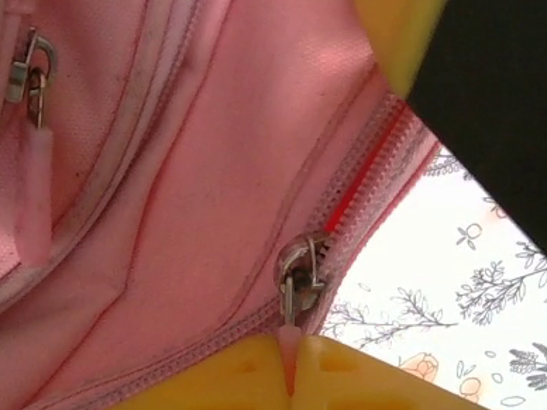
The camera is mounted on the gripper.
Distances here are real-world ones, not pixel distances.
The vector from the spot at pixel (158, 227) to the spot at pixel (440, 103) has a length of 8.1 cm.
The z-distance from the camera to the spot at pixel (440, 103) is 7.4 cm.
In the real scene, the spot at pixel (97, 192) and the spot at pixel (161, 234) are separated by 1.8 cm, point to point.
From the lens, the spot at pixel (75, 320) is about 13.2 cm away.
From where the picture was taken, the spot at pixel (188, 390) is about 7.5 cm away.
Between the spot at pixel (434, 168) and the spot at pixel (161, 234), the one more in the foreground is the spot at pixel (161, 234).
